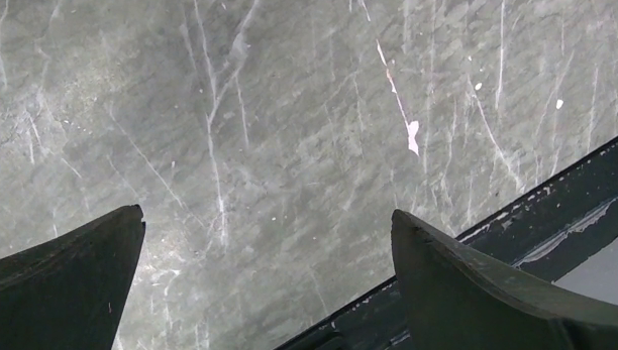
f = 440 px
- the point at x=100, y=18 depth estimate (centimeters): 30.3
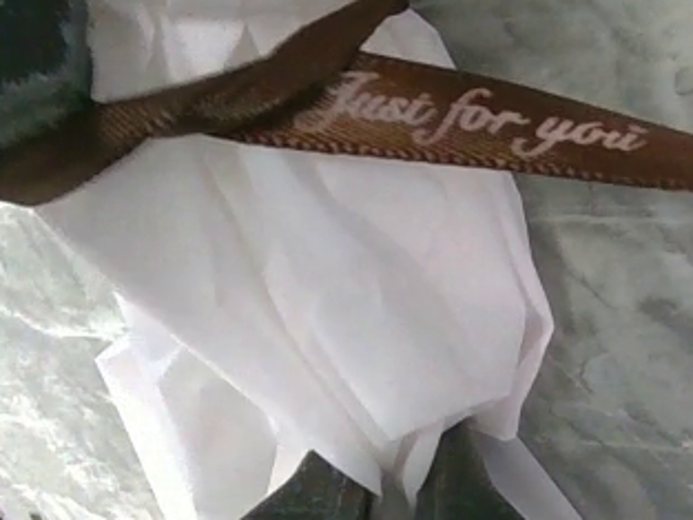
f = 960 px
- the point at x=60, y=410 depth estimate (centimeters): 22.1
